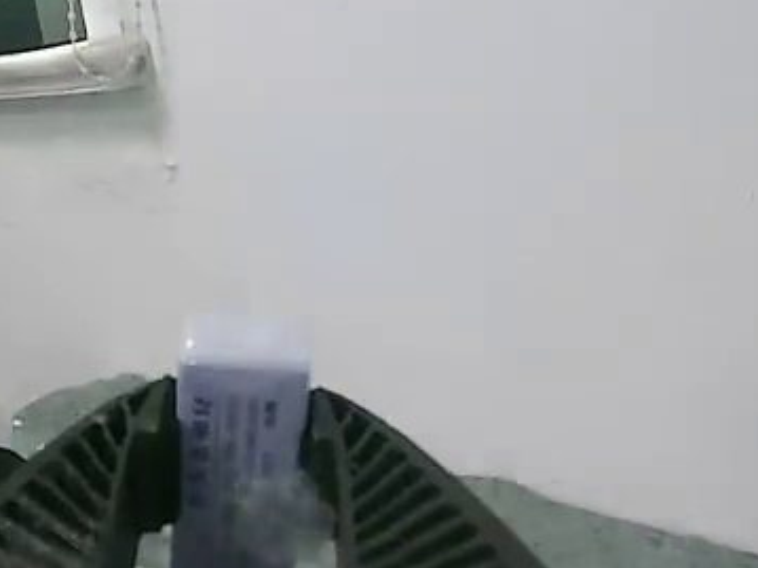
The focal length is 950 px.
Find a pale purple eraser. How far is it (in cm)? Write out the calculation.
Location: (235, 554)
Edges: (178, 521), (296, 526)
Span in pixels = sqrt((296 - 178)^2 + (526 - 521)^2) = 118 px
Actual span: about 1.6 cm
Depth = focal length * actual span / span in pixels = 950 * 1.6 / 118 = 12.9 cm
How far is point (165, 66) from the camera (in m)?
0.646
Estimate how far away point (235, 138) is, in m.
0.626
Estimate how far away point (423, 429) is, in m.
0.593
